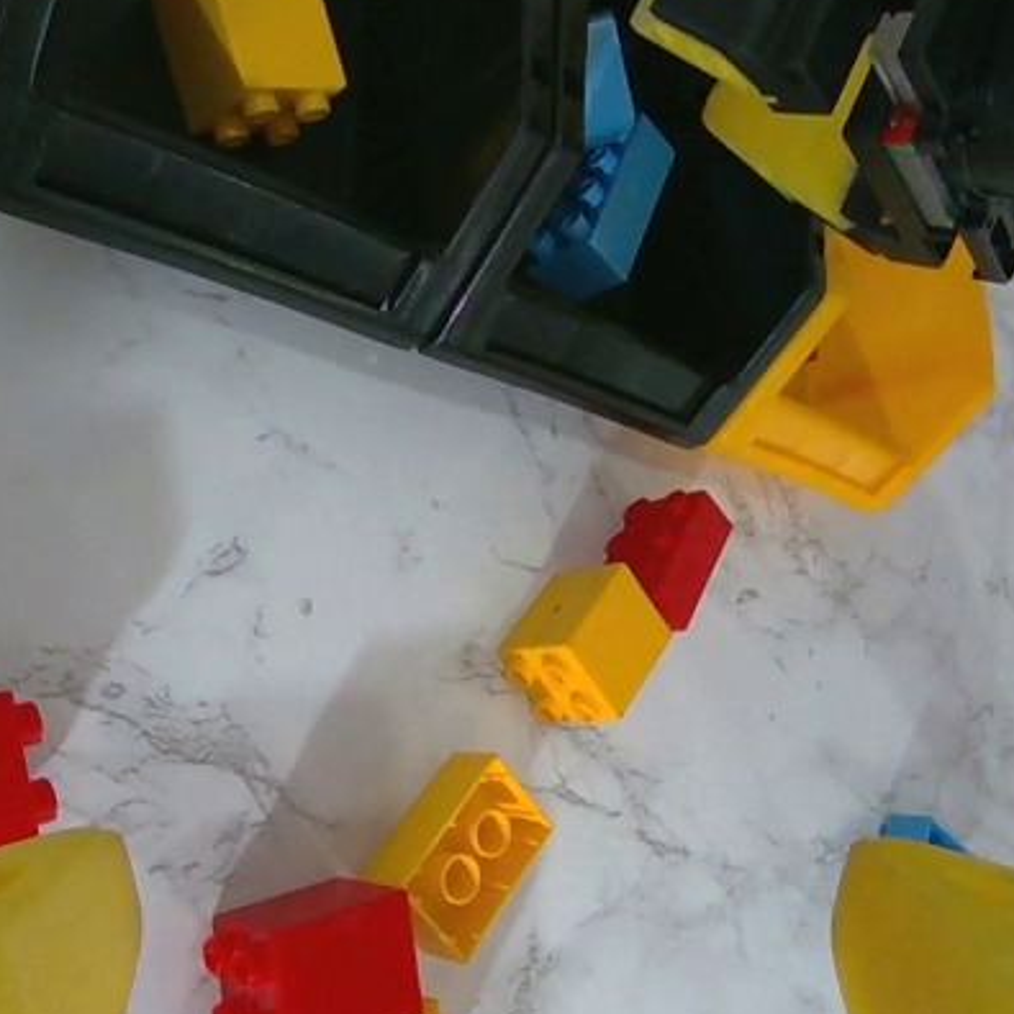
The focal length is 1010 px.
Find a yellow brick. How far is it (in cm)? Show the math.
Position in the image: (255, 44)
Edge pixels: (171, 68), (330, 24)
Size in the image = √((330 - 171)² + (68 - 24)²) = 165 px
Actual size ≈ 4.3 cm
Distance from the camera = focal length · actual size / size in the image = 1010 · 4.3 / 165 = 26.3 cm
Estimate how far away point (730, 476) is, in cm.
40.9
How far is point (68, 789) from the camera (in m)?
0.231
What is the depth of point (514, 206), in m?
0.254
